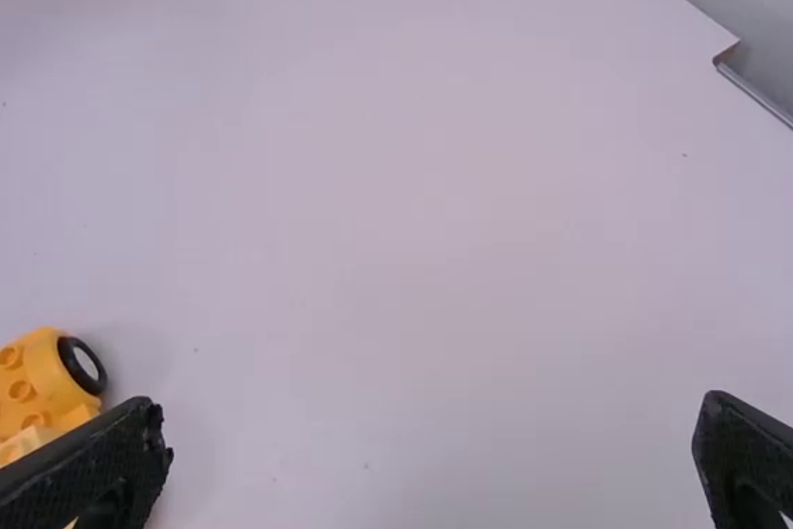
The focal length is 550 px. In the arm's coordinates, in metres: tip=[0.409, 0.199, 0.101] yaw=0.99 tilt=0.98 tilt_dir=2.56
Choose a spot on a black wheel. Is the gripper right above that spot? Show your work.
Black wheel: at (82, 362)
Spot straight below the gripper: (434, 492)
Gap right in the image ≈ -0.146 m
Gap up in the image ≈ 0.047 m
Image right, in the arm's axes = (cos(yaw), sin(yaw)) = (cos(0.99), sin(0.99)) = (0.549, 0.836)
Image up, in the arm's axes = (-sin(yaw), cos(yaw)) = (-0.836, 0.549)
Move = gap right × image right + gap up × image up = -0.146 × (0.549, 0.836) + 0.047 × (-0.836, 0.549) = (-0.119, -0.096) m
Goal = tip + move = (0.409, 0.199) + (-0.119, -0.096) = (0.290, 0.103) m
Distance to move = √((-0.119)² + (-0.096)²) = 0.153 m
Lined up (within 0.02 m)? 0.153 ≥ 0.02, so no
